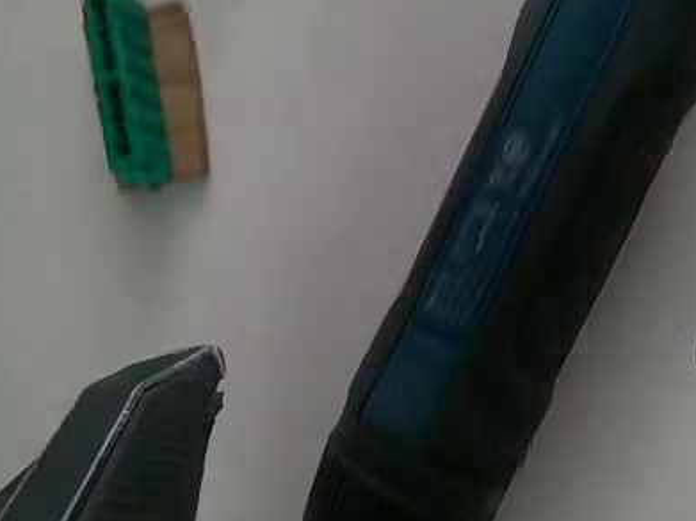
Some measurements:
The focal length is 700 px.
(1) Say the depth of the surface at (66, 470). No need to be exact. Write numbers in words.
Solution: seven centimetres
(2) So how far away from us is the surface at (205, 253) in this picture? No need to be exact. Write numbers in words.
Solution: nineteen centimetres
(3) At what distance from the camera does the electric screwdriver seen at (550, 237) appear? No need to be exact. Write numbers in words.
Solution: thirteen centimetres
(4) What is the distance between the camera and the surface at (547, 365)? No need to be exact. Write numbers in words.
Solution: thirteen centimetres
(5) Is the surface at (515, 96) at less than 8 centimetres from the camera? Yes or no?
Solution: no
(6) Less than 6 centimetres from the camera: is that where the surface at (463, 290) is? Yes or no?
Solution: no
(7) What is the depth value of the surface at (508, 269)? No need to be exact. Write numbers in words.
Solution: thirteen centimetres
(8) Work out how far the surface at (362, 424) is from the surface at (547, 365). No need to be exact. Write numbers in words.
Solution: four centimetres
